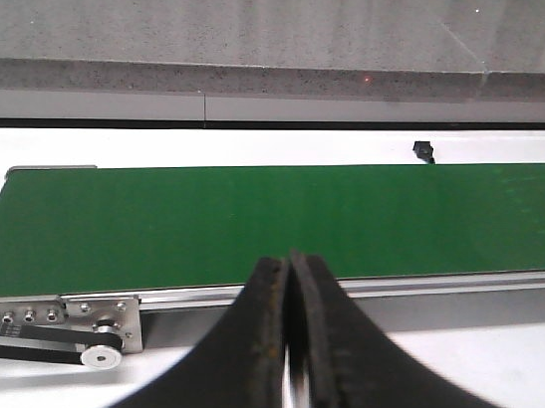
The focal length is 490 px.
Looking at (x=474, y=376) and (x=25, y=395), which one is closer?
(x=25, y=395)

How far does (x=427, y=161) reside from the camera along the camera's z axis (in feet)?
2.091

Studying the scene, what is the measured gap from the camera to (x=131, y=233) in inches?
16.05

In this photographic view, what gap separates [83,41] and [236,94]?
203mm

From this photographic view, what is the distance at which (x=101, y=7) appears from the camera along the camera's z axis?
28.06 inches

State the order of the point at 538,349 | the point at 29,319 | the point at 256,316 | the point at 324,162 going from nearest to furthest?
the point at 256,316 < the point at 29,319 < the point at 538,349 < the point at 324,162

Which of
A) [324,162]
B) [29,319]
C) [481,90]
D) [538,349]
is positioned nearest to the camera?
[29,319]

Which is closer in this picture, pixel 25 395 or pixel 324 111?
pixel 25 395

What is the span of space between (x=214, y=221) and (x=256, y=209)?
4.0 centimetres

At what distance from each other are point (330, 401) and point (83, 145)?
60.3 cm

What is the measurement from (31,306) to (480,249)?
35.2 centimetres

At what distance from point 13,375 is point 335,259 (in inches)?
10.23

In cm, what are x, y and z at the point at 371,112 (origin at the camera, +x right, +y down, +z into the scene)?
(13.8, -12.7, 67.4)

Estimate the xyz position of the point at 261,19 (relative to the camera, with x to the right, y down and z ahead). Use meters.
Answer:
(-0.017, -0.280, 0.730)

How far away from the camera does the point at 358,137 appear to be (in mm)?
669

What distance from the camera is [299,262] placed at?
11.6cm

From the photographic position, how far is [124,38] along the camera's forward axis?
636 mm

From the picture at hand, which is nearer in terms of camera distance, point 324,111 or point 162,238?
point 162,238

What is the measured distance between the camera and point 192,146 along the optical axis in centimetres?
62.6

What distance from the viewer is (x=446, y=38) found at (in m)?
0.727

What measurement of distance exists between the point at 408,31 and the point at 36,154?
1.807ft

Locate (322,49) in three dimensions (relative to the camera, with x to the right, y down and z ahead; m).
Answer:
(0.068, -0.213, 0.660)

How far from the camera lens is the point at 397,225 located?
0.433 metres
